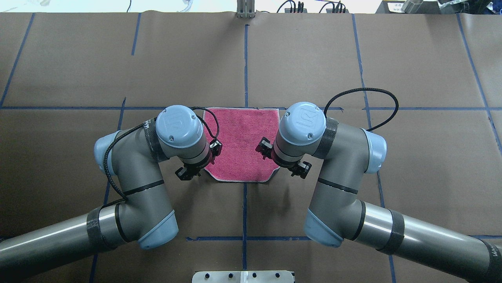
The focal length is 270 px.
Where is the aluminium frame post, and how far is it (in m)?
(245, 8), 0.991 m
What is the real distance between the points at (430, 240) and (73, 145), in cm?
94.6
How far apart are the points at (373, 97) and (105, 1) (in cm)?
117.8
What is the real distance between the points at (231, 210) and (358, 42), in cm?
73.8
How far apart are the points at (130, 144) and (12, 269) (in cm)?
26.9
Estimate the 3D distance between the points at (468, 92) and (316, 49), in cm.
53.2
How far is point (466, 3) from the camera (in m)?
1.161
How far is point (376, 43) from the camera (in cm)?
98.8
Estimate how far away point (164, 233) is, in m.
0.493
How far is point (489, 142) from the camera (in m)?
0.861
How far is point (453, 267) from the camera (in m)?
0.462
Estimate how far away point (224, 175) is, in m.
0.815
